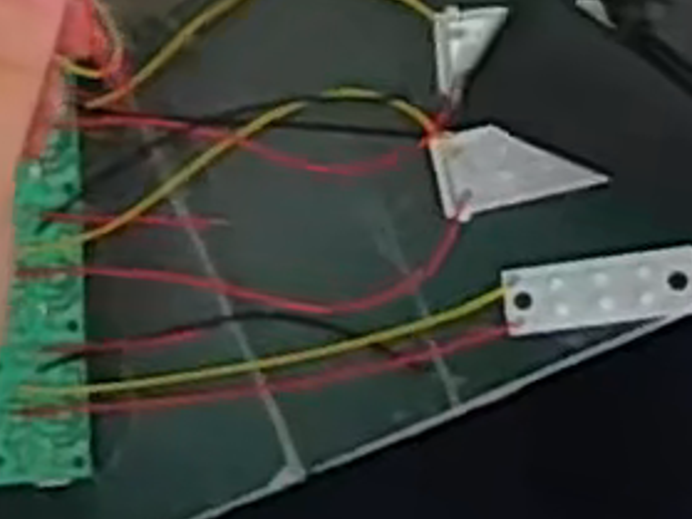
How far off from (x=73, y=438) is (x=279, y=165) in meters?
0.087

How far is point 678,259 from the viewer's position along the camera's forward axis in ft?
1.317

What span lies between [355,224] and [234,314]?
0.039 meters

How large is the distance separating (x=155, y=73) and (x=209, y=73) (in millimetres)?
14

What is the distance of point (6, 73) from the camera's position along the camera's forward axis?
289 mm

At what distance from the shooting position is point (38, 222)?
1.273 ft

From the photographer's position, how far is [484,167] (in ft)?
1.312

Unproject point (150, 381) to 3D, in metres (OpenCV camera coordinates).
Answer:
(-0.050, 0.031, 0.400)

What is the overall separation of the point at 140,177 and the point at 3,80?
110mm

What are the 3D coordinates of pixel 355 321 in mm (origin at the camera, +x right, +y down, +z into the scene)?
(2, 16, 406)

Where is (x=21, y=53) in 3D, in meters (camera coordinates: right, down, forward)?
(-0.061, -0.039, 0.290)

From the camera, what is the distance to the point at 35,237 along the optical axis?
38.7cm

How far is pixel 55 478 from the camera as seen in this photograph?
395mm

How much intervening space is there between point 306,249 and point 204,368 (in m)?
0.040

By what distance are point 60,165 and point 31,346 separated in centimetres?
4.6

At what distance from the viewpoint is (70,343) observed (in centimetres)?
39.5

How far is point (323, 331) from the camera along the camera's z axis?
1.332 feet

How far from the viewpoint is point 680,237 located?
402mm
